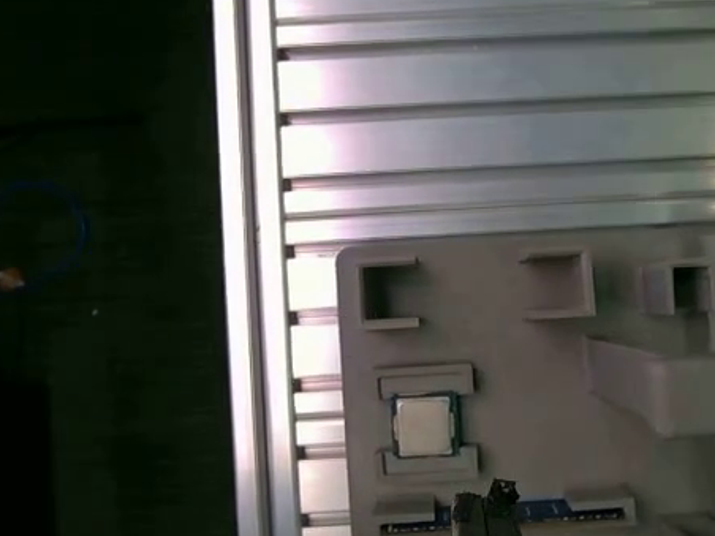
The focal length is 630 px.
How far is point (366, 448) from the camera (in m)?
0.37
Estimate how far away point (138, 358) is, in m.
1.22
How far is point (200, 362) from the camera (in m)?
1.22
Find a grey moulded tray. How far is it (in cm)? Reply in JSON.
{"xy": [510, 392], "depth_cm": 36.9}
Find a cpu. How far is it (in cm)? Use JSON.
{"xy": [423, 426], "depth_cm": 35.3}
